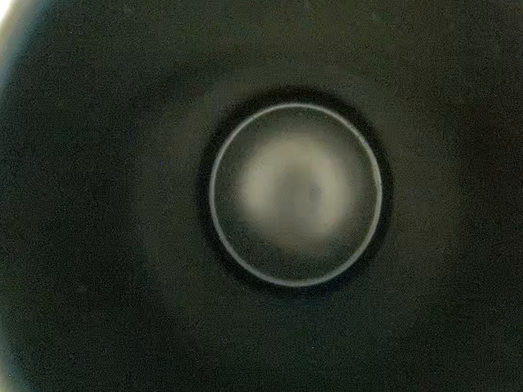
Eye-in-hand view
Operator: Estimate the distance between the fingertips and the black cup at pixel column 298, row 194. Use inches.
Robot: 2.4 in
